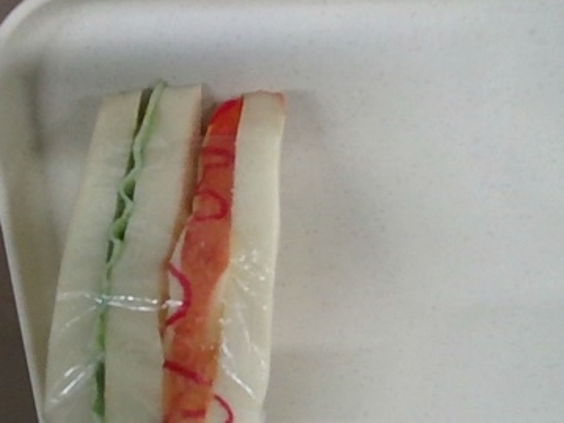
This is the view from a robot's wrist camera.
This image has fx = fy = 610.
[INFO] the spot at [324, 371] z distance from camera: 20.4 centimeters
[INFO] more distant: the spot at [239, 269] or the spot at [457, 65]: the spot at [457, 65]
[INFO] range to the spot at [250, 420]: 11.9 centimeters
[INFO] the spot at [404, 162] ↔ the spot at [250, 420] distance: 9.5 centimeters
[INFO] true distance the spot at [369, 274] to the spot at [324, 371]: 3.7 centimeters
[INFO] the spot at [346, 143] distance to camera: 18.1 centimeters
